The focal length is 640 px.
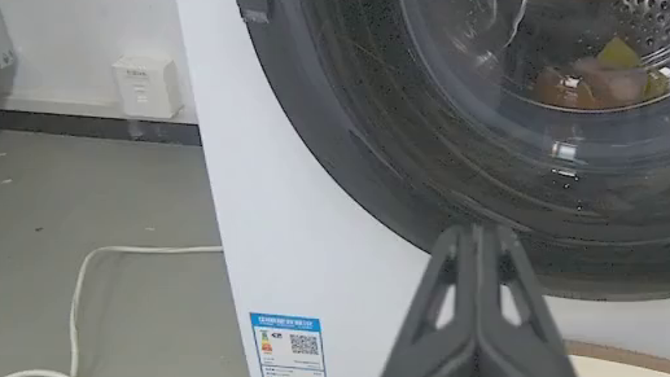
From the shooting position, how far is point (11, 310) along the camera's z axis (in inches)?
35.84

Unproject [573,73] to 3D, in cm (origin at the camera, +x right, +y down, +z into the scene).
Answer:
(18.1, -9.0, 46.4)

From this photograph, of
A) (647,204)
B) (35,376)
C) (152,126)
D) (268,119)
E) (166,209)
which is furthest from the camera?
(152,126)

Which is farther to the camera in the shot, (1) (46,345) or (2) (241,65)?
(1) (46,345)

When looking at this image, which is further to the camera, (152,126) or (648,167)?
(152,126)

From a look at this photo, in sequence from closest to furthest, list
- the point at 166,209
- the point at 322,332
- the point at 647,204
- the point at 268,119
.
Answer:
the point at 647,204
the point at 268,119
the point at 322,332
the point at 166,209

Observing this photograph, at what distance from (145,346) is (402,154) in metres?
0.498

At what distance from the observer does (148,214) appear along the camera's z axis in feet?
3.510

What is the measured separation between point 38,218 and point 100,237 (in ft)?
0.431

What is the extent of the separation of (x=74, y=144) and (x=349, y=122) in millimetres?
957

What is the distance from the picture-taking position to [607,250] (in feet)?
1.471

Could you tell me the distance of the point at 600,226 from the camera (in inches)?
17.52

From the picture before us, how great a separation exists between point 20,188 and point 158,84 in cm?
27.8

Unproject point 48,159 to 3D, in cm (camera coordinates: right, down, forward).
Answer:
(-49.4, -4.9, 125.5)

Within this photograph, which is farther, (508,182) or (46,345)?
(46,345)

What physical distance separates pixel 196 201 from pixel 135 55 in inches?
11.80

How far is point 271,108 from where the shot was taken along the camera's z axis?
0.505 metres

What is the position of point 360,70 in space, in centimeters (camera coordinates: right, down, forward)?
(1.9, -8.1, 44.8)

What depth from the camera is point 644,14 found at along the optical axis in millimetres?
427

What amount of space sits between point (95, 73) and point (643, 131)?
103.4 cm

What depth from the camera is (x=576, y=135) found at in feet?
1.565

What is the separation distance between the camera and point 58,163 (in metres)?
1.235

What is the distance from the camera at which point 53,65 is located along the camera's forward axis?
1256 mm
